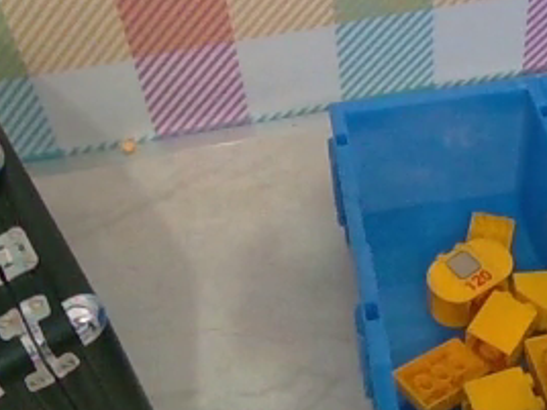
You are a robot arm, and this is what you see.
Q1. A case fits the orange-yellow brick near (433, 380) snugly. Would there be room to spare if the black latched case near (39, 366) were put in it instead?
A1. no

Q2. Which of the black latched case near (39, 366) or the orange-yellow brick near (433, 380) would need the larger backdrop to be photographed in full?
A2. the black latched case

